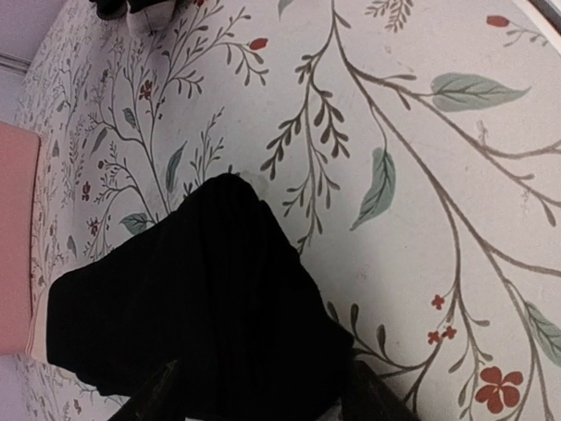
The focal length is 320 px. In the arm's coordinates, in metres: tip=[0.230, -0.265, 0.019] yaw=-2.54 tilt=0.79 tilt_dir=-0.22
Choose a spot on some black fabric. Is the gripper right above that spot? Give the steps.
Black fabric: at (209, 290)
Going straight down, the gripper lands at: (265, 377)
Error right in the image ≈ -0.021 m
Error up in the image ≈ 0.028 m
Image right, in the arm's axes = (cos(yaw), sin(yaw)) = (cos(-2.54), sin(-2.54)) = (-0.824, -0.566)
Image up, in the arm's axes = (-sin(yaw), cos(yaw)) = (0.566, -0.824)
Move = error right × image right + error up × image up = -0.021 × (-0.824, -0.566) + 0.028 × (0.566, -0.824) = (0.033, -0.011) m
Target = tip + move = (0.230, -0.265) + (0.033, -0.011) = (0.263, -0.276) m
Distance to move = √(0.033² + (-0.011)²) = 0.035 m
Lined up (within 0.02 m)? 0.035 ≥ 0.02, so no
